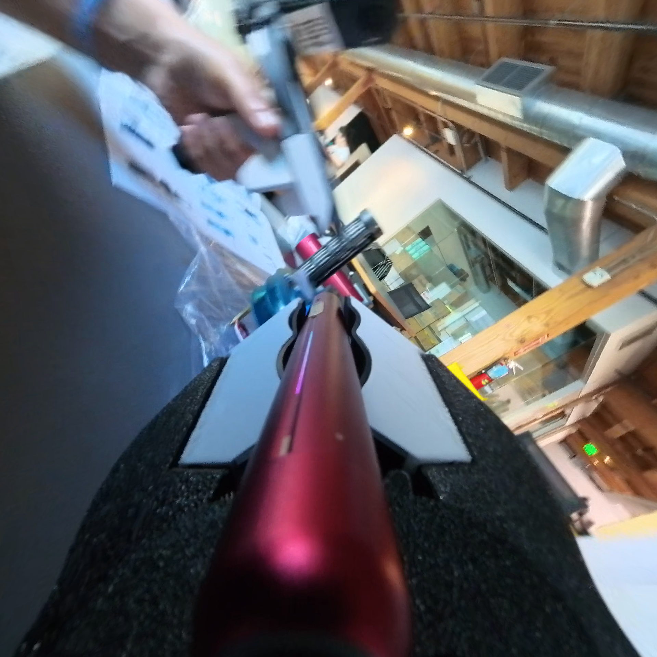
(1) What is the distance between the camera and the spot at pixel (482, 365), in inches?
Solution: Looks like 95.2 in.
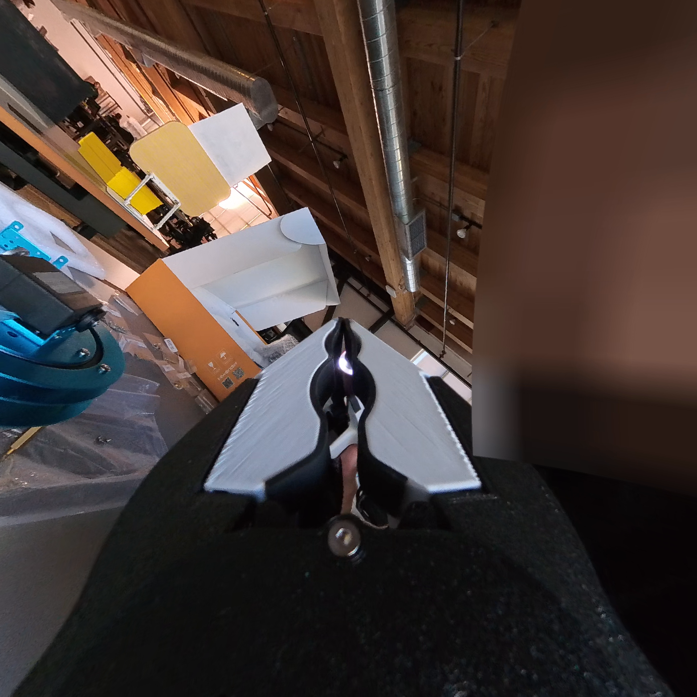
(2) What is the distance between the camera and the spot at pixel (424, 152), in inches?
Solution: Looks like 132.6 in.
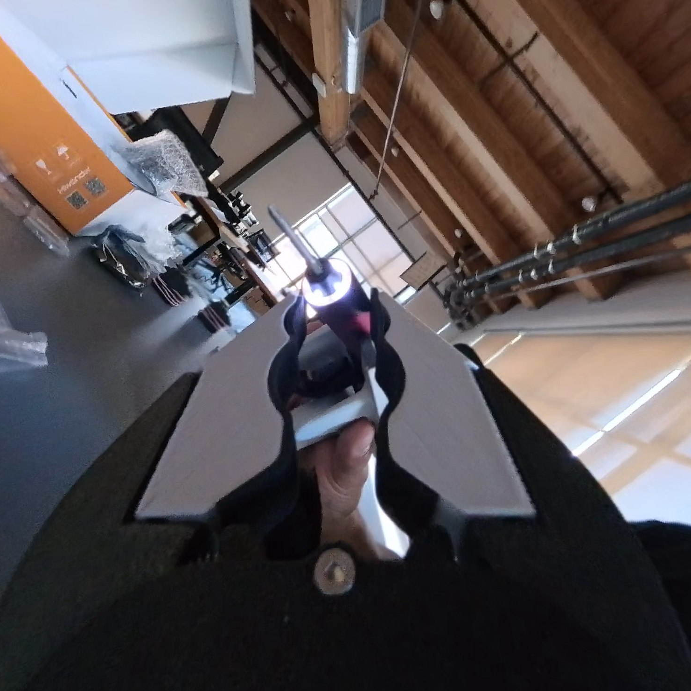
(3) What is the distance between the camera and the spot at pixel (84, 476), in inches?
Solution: Looks like 2.7 in.
